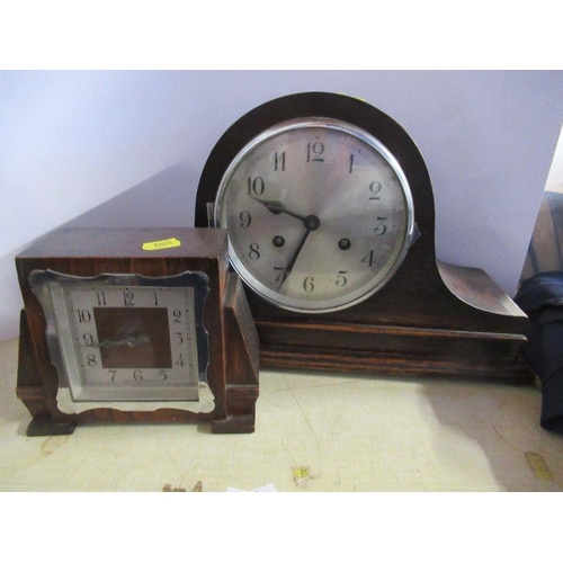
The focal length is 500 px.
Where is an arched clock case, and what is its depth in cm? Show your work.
Position in the image: (301, 248)
Opposite edges: (233, 124), (476, 376)
Span in pixels = sqrt((476 - 233)^2 + (376 - 124)^2) = 350 px
True span ≈ 27.6 cm
Depth = focal length * true span / span in pixels = 500 * 27.6 / 350 = 39.4 cm
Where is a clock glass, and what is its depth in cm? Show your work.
Position in the image: (315, 215)
Opposite edges: (241, 150), (390, 278)
Span in pixels = sqrt((390 - 241)^2 + (278 - 150)^2) = 196 px
True span ≈ 15.3 cm
Depth = focal length * true span / span in pixels = 500 * 15.3 / 196 = 39.0 cm
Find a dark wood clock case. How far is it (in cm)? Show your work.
Position in the image: (407, 304)
Opposite edges: (238, 122), (517, 378)
Span in pixels = sqrt((517 - 238)^2 + (378 - 122)^2) = 379 px
True span ≈ 30.8 cm
Depth = focal length * true span / span in pixels = 500 * 30.8 / 379 = 40.6 cm
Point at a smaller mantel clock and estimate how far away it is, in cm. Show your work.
Position in the image: (135, 331)
Opposite edges: (23, 313), (257, 351)
Span in pixels = sqrt((257 - 23)^2 + (351 - 313)^2) = 237 px
True span ≈ 16.8 cm
Depth = focal length * true span / span in pixels = 500 * 16.8 / 237 = 35.4 cm
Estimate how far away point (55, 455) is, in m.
0.35
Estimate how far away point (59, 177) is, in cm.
46.4
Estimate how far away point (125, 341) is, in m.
0.36
